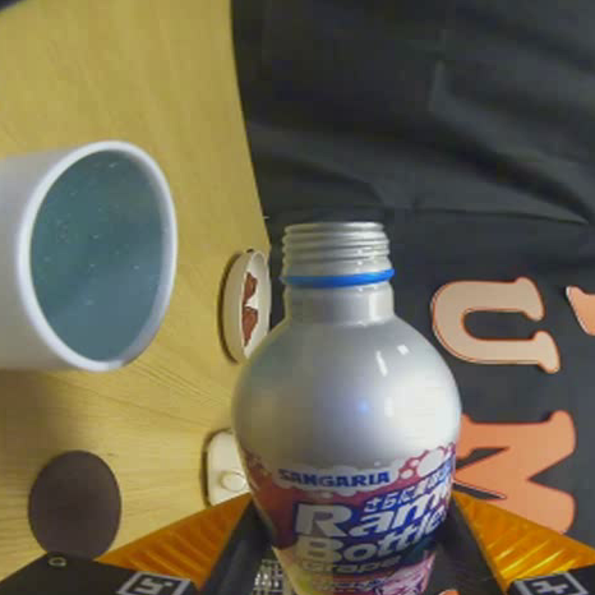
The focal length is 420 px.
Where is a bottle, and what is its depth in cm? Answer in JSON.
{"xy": [347, 391], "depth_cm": 9.4}
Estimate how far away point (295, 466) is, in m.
0.10
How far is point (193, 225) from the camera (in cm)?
39.8
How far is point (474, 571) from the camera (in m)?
0.09
